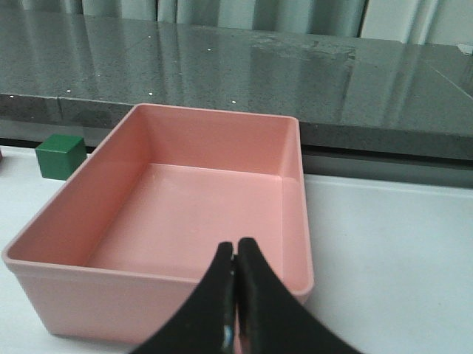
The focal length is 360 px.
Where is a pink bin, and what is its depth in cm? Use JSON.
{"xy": [89, 290], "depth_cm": 28.5}
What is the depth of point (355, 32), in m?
0.974
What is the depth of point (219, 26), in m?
1.032
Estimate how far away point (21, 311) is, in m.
0.346
